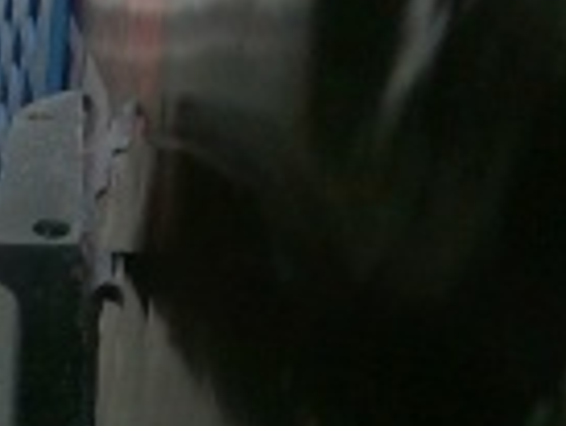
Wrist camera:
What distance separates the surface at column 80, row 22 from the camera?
It's 0.136 m away.

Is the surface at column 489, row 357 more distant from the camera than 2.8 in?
no

